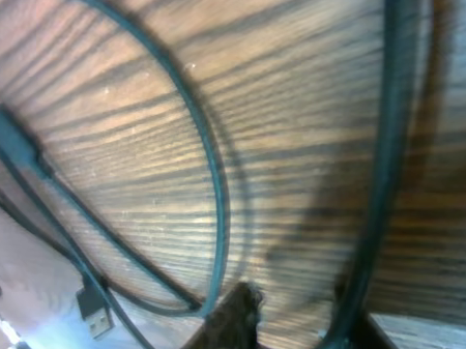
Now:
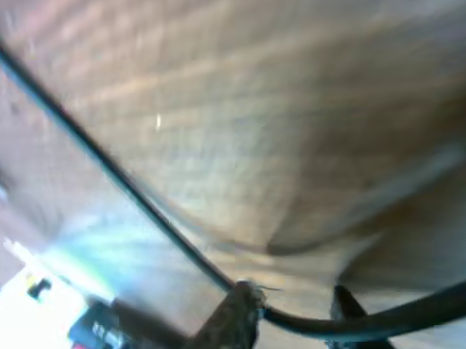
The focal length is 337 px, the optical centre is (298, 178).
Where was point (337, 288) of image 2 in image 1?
on the gripper
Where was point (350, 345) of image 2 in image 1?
on the gripper
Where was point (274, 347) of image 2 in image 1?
out of view
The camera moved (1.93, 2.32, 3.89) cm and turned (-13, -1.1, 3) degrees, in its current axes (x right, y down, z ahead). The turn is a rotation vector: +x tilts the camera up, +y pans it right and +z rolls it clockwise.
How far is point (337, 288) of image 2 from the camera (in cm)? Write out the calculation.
Same point in image 1: it moves with the camera, so can't triangulate
Depth by eye ≈ 8.8 cm
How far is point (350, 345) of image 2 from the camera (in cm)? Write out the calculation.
Same point in image 1: it moves with the camera, so can't triangulate
Depth by eye ≈ 6.8 cm
